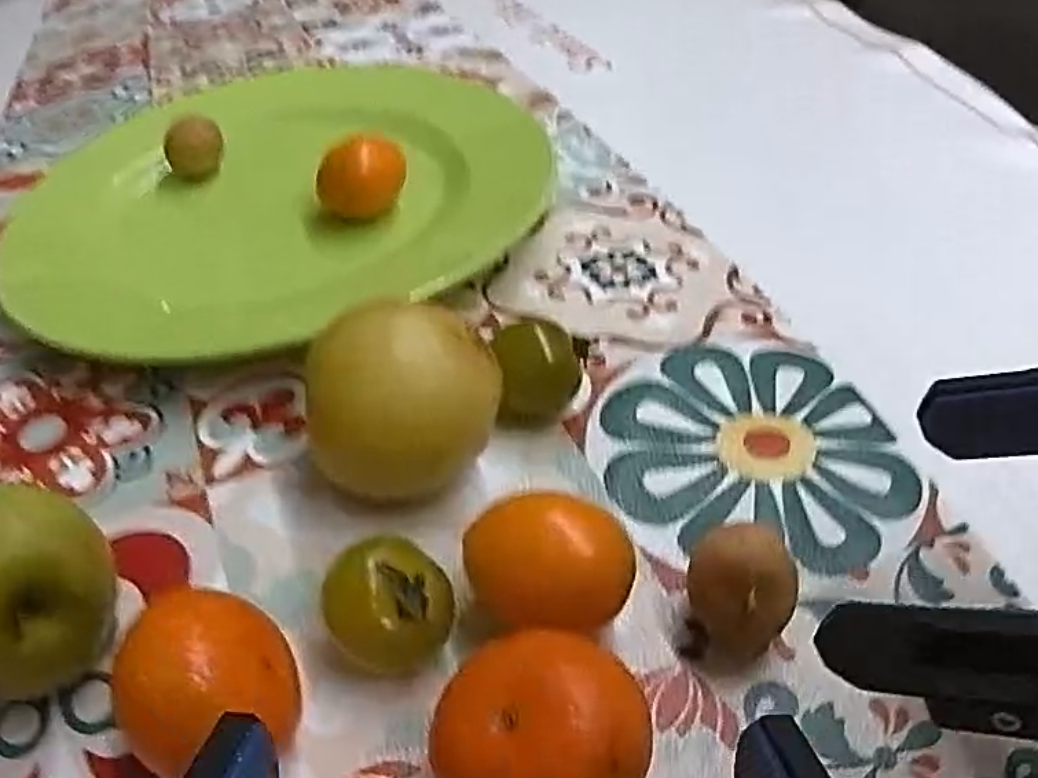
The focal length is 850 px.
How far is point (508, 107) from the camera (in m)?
0.323
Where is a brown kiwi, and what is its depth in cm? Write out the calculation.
Position in the image: (740, 588)
Endpoints: (684, 596), (797, 599)
Apparent span = √((797 - 684)² + (599 - 596)²) = 113 px
Actual span ≈ 2.5 cm
Distance from the camera = focal length · actual span / apparent span = 850 · 2.5 / 113 = 18.8 cm
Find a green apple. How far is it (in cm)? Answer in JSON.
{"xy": [18, 588], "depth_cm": 15.5}
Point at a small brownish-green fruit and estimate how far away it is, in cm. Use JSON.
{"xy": [194, 145], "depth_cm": 30.8}
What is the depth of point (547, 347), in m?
0.222
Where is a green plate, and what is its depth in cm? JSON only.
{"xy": [105, 279], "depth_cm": 27.2}
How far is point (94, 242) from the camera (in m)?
0.288
